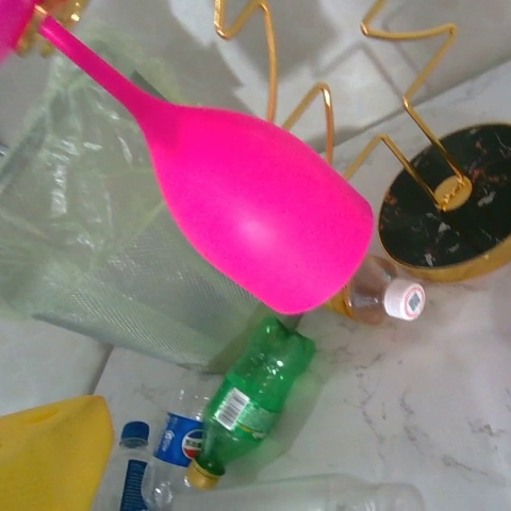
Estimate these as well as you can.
As the wrist camera sees it, which direction, right or left, brings the gripper toward contact with the white cap at column 404, row 297?
Answer:
Right
After spinning the image a full circle, would the white cap at column 404, row 297 lie left or right of centre?
Answer:
Right
